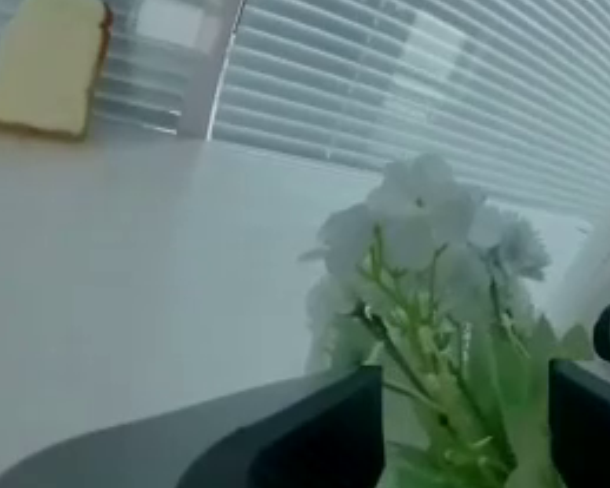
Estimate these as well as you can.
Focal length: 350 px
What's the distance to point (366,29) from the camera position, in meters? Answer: around 0.379 meters
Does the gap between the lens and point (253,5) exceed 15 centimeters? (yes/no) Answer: yes
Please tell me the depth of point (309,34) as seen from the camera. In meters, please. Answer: around 0.379 meters
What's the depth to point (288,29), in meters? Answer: around 0.374 meters
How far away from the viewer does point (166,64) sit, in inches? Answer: around 14.9 inches
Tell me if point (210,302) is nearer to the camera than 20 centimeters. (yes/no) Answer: no
